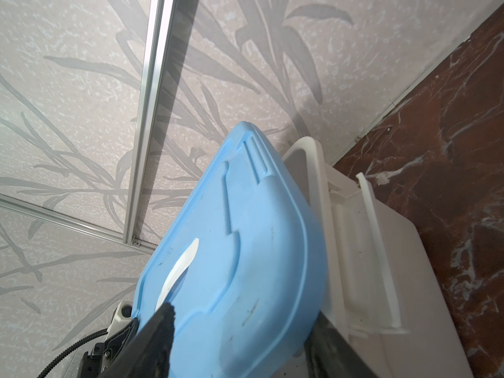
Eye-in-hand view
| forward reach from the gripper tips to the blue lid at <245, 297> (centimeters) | 0.9 |
